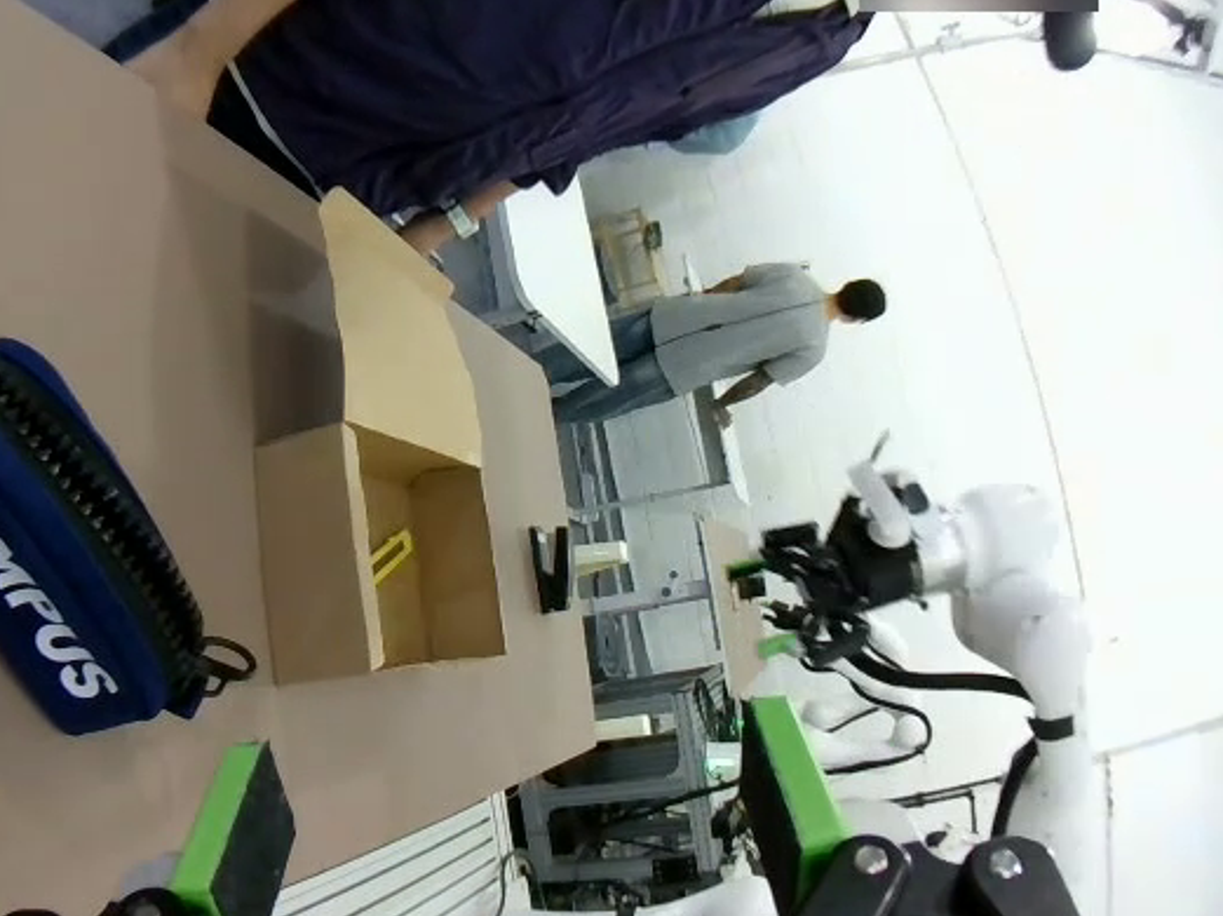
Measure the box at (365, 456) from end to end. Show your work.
True span ≈ 41.0 cm
Opposite edges: (334, 194), (390, 665)
Span in pixels = √((390 − 334)² + (665 − 194)²) = 474 px
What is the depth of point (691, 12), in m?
0.654
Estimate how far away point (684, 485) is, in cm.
415.3
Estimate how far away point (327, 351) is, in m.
0.748
